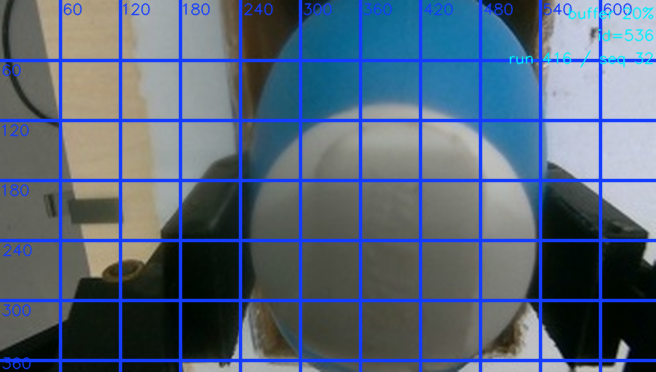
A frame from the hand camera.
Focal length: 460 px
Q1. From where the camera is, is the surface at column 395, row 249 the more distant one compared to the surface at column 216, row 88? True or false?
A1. False.

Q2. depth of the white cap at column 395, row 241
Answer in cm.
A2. 6.9

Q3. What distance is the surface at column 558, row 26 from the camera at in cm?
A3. 27.7

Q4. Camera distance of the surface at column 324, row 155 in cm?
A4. 6.7

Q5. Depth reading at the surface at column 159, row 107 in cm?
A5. 33.1

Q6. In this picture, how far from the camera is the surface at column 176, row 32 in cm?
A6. 31.4

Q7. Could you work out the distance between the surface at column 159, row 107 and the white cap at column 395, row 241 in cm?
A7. 30.1

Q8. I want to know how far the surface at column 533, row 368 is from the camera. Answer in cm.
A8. 33.7

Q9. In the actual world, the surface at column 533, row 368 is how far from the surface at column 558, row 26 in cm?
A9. 24.4

